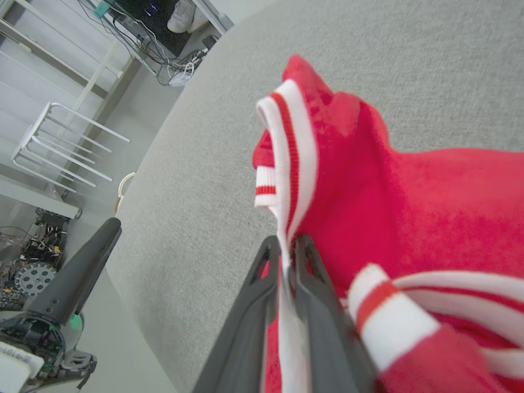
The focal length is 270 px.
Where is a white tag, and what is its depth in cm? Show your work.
Location: (35, 362)
Endpoints: (2, 341), (39, 370)
Span in pixels = sqrt((39 - 2)^2 + (370 - 341)^2) = 47 px
True span: about 2.7 cm
Distance = focal length * true span / span in pixels = 270 * 2.7 / 47 = 15.5 cm
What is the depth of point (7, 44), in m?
1.73
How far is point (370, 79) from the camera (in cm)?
20.1
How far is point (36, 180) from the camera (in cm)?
204.4
